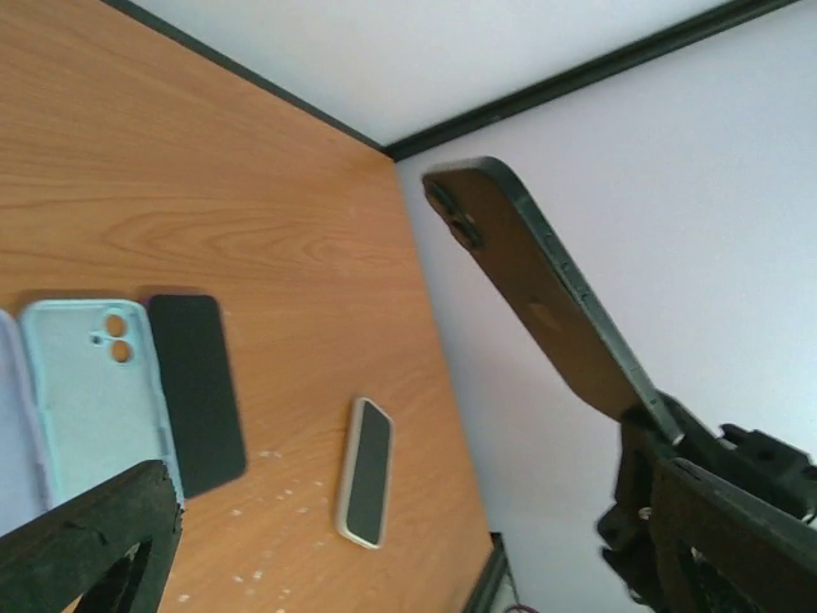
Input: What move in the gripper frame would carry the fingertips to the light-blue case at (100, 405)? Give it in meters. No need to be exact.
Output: left by 0.19 meters, down by 0.11 meters, forward by 0.18 meters
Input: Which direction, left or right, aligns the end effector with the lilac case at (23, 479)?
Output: left
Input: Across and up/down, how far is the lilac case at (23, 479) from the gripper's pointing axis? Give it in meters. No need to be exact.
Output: left by 0.20 meters, down by 0.12 meters
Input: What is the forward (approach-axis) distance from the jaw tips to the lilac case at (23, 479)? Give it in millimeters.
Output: 122 millimeters
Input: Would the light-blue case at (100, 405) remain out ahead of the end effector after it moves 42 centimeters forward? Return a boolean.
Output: false
